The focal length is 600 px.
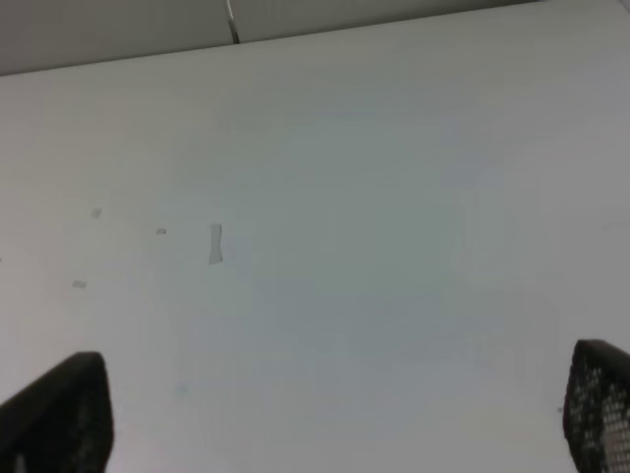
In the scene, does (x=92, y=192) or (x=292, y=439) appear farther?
(x=92, y=192)

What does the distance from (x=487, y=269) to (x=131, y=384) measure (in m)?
0.266

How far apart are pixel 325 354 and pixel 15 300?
0.243m

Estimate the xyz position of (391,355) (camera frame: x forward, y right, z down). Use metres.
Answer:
(0.408, 0.050, 0.080)

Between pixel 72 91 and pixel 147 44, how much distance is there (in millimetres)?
91

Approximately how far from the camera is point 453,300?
1.414 feet

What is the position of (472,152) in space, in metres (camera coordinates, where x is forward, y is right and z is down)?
(0.524, 0.135, -0.074)

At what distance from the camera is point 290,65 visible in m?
0.624

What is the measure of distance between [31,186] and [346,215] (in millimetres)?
283

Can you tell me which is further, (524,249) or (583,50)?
(583,50)

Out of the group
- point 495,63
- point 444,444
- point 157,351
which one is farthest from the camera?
point 495,63

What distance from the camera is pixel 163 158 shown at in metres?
0.550

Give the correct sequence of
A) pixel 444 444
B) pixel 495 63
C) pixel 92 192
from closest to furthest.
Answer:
pixel 444 444
pixel 92 192
pixel 495 63

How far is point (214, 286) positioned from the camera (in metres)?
0.456

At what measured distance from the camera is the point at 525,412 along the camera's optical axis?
376 millimetres

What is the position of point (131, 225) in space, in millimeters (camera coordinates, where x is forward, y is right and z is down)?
(501, -155, -10)

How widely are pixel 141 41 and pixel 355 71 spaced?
0.752 feet

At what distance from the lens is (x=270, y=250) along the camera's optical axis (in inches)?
18.64

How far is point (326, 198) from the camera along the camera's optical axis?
0.504 metres

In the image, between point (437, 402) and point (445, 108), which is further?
point (445, 108)

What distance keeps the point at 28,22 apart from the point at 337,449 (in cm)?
51.4

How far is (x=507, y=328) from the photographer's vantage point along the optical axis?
0.413 meters

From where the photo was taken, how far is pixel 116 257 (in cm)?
48.0
